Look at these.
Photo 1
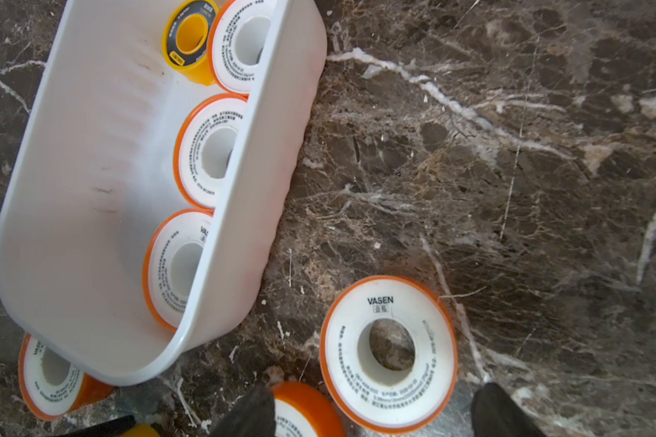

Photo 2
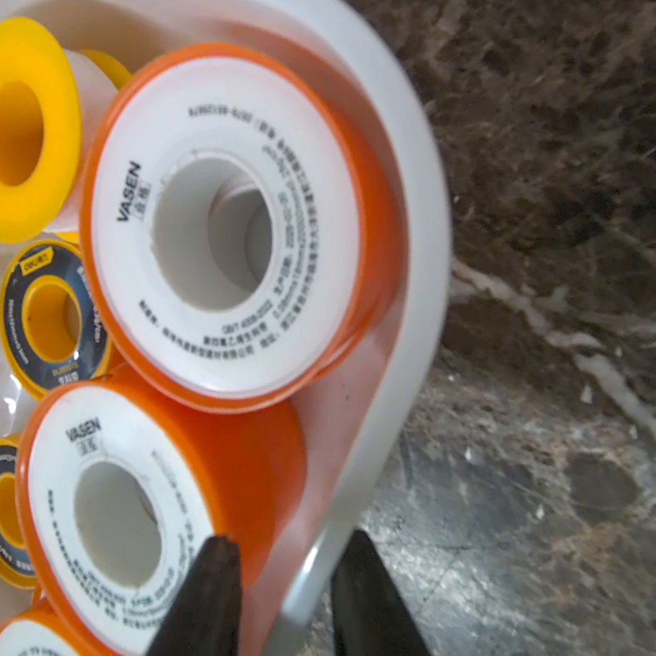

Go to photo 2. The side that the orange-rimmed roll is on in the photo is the left.
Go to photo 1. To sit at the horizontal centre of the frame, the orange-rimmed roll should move right.
